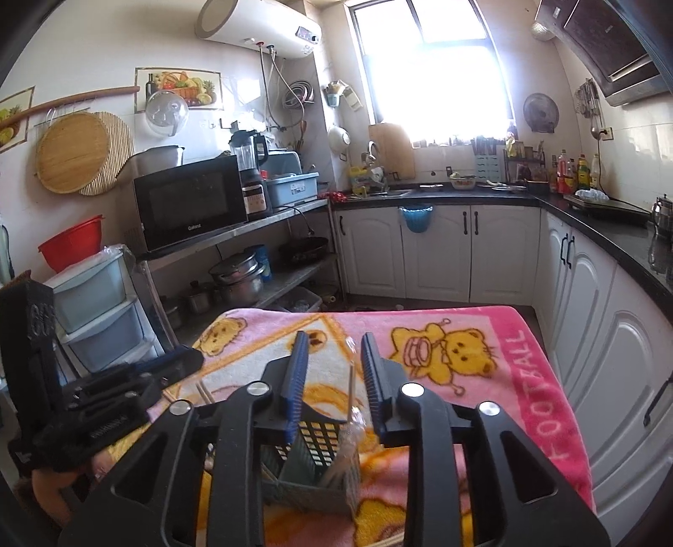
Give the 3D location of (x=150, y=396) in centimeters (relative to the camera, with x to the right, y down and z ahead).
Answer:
(-10.6, 6.9, 11.0)

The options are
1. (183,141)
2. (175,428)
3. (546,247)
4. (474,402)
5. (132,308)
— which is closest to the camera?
(175,428)

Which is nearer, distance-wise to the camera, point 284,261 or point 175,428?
point 175,428

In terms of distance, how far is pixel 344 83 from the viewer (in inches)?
66.37

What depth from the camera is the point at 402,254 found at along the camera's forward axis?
1508 millimetres

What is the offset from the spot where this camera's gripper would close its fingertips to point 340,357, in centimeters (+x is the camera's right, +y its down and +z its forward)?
(1.1, 12.1, 36.6)

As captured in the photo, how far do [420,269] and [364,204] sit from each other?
513 millimetres

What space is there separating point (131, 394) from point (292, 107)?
6.474 ft

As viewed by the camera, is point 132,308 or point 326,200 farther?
point 326,200

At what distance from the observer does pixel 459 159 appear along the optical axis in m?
1.569

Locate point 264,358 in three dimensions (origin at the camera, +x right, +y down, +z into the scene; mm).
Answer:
(-150, 175, 524)

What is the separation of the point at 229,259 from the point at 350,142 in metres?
1.377

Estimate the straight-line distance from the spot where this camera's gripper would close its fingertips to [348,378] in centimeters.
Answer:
33.9

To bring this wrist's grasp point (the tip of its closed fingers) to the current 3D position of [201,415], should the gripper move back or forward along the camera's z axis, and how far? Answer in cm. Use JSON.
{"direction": "back", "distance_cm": 6.2}

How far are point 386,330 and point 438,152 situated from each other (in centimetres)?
164.2

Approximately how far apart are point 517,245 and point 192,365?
4.850 feet

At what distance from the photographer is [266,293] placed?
47.48 inches

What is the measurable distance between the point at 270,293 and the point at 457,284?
3.444 feet

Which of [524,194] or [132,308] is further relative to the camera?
[524,194]

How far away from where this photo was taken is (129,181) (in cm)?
65.6

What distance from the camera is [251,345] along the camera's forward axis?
575 mm

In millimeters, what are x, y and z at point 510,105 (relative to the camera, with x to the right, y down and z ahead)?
(1296, -1263, 1245)

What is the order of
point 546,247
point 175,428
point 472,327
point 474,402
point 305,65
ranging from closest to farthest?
point 175,428 < point 474,402 < point 472,327 < point 546,247 < point 305,65

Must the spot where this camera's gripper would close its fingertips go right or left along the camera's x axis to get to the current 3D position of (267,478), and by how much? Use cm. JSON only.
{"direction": "left", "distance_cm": 6.4}

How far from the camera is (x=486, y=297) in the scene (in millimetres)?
1342

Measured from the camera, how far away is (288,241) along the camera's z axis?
1.795 meters

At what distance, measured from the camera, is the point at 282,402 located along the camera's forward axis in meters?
0.074
